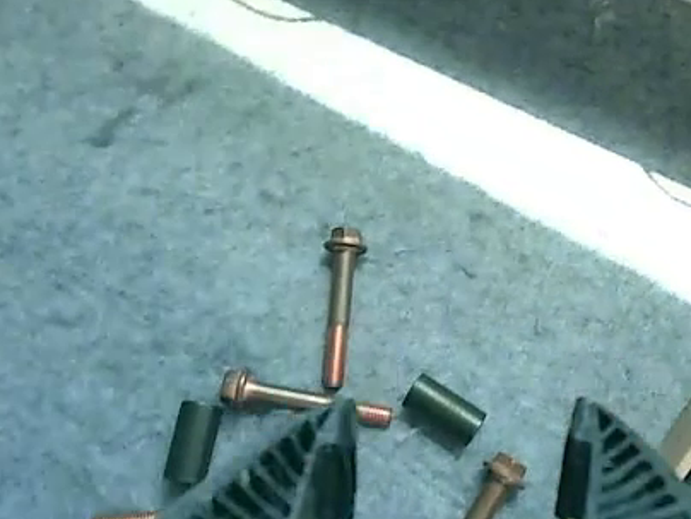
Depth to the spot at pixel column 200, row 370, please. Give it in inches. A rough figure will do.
Around 14 inches.
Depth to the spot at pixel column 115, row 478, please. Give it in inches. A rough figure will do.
Around 13 inches.
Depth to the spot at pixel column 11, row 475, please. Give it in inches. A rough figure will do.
Around 14 inches.
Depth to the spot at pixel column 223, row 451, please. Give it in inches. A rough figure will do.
Around 14 inches.
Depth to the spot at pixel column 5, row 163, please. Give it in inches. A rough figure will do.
Around 16 inches.
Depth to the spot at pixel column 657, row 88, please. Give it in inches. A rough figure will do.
Around 16 inches.
